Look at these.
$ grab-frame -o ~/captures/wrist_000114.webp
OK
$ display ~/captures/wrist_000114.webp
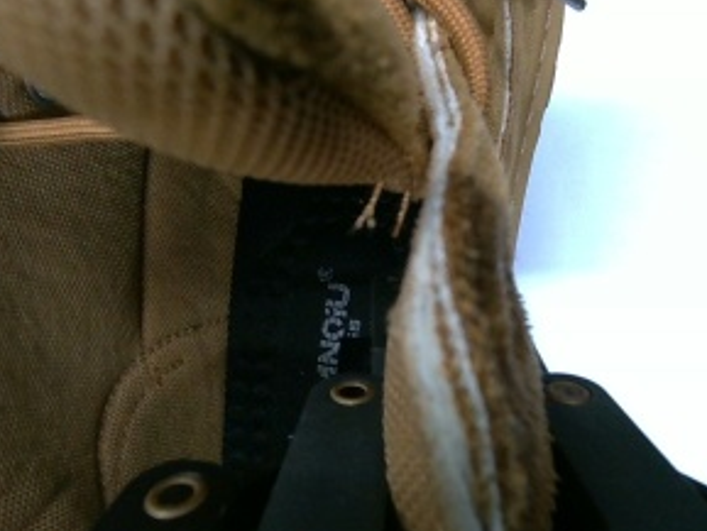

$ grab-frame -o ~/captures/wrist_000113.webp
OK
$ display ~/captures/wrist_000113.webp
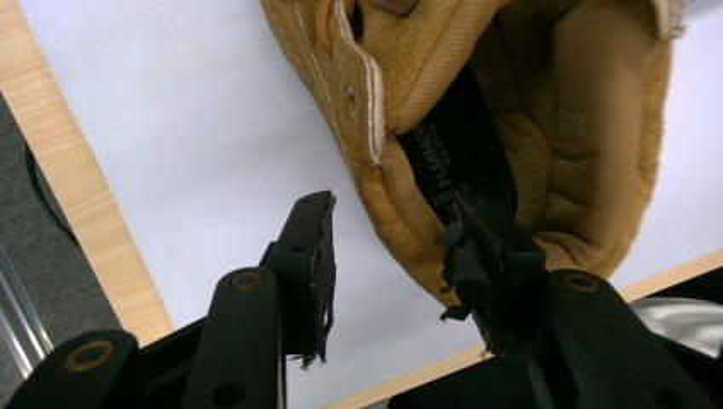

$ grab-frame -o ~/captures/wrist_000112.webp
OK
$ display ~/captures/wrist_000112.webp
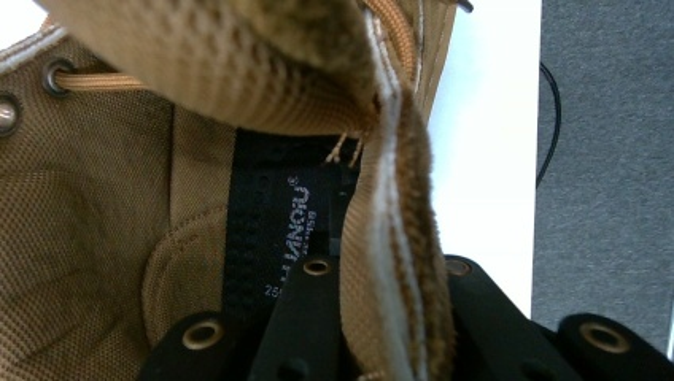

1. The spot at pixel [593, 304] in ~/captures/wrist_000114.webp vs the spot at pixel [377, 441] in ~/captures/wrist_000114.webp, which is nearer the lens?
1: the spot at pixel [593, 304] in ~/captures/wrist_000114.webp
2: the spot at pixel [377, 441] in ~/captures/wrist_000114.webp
2
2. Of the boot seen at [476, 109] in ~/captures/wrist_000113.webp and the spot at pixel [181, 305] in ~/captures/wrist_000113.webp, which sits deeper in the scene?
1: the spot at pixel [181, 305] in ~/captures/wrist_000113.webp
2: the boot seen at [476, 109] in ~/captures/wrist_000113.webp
1
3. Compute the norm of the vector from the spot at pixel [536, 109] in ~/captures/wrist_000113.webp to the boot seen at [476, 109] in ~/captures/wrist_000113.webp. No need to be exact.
0.04 m
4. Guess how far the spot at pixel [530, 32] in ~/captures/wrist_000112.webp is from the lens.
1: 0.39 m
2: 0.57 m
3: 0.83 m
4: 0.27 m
4
